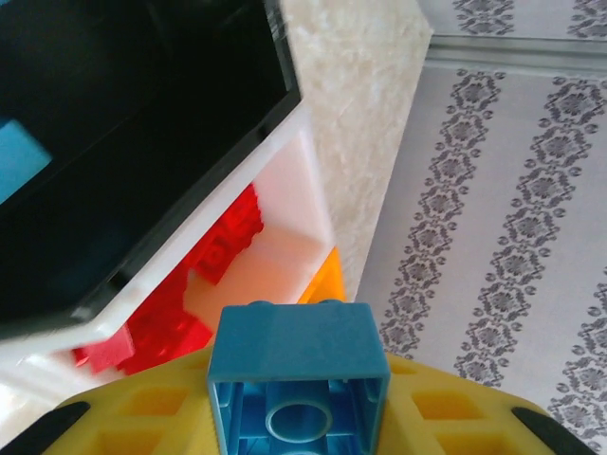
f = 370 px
Let me know how far beyond the surface at (92, 105) the surface at (550, 408) sits along the viewing direction.
0.355 m
In this image, is the surface at (65, 281) over 0.06 m away from the camera? (yes/no)
yes
From the camera, how far is the surface at (150, 188)?
0.154 m
Please give distance of the surface at (550, 408) from the surface at (65, 281).
0.650 m
Tell me how far it is between the surface at (92, 105) and the surface at (274, 223).
0.143 m
